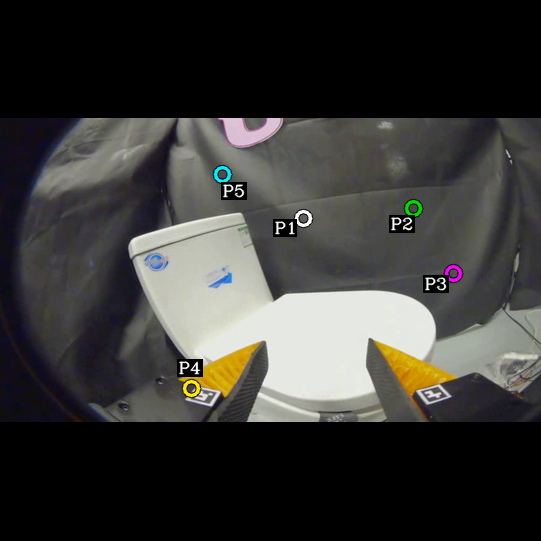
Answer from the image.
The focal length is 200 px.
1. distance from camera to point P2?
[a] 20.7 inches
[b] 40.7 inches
a
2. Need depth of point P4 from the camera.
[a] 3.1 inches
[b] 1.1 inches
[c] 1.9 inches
a
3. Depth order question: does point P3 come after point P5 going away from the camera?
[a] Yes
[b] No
b
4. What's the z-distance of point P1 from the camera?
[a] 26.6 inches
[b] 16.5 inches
a
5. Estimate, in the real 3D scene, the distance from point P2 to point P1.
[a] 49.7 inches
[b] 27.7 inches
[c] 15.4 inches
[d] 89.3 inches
c
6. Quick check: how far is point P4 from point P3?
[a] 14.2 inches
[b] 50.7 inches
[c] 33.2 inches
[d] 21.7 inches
c
